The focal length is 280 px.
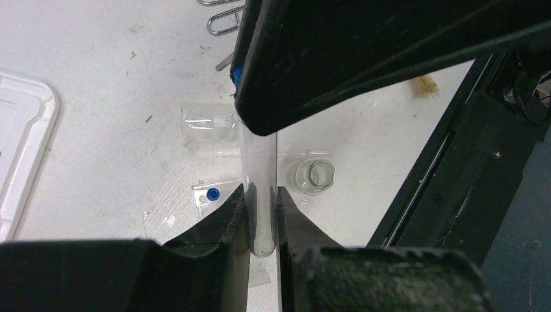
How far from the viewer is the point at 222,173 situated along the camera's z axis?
14.96 inches

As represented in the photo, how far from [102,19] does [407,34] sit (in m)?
0.446

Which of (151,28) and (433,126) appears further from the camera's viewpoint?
(433,126)

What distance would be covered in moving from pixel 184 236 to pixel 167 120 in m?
0.328

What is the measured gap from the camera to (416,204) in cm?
42.0

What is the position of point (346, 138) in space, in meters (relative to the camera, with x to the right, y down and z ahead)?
(0.107, -0.031, 0.415)

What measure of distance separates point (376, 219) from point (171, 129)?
0.314 metres

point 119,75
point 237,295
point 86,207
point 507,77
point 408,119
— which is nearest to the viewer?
point 237,295

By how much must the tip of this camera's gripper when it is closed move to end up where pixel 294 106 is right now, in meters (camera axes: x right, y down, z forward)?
(0.010, -0.030, -0.077)

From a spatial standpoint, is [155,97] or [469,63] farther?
[469,63]

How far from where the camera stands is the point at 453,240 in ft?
1.365

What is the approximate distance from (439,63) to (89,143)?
40.3cm

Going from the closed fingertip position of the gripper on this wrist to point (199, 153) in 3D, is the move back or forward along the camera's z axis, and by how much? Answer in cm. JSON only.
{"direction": "forward", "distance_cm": 22.9}

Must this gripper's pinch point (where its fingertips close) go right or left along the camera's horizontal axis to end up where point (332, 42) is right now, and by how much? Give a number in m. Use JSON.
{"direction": "right", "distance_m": 0.018}

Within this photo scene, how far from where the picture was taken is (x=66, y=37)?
37.1cm

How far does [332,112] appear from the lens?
0.417 m

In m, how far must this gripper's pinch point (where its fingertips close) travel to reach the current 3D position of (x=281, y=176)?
0.243

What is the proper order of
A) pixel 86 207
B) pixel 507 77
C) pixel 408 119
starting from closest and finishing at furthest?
pixel 86 207, pixel 408 119, pixel 507 77

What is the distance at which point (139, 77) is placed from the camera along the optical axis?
1.244ft

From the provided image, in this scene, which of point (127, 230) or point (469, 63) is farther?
point (469, 63)

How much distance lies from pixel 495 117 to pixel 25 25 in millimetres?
704

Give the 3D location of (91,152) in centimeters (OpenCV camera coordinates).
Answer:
(-23.3, -0.9, 35.7)

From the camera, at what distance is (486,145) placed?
44.8 centimetres

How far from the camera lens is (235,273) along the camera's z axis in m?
0.082

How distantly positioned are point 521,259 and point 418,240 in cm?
17.7

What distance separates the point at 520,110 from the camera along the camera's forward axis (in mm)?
461

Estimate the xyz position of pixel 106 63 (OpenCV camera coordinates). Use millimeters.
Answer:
(-226, -129, 375)
